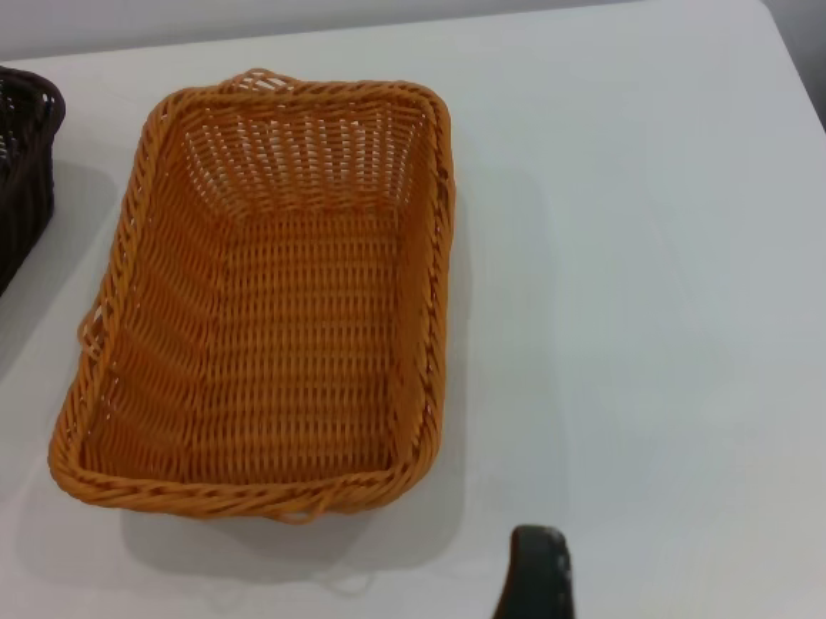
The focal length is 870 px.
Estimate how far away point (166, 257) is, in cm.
54.6
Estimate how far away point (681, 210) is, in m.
0.603
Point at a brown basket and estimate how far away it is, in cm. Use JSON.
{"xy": [264, 294], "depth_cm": 57.9}
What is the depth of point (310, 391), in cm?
53.6
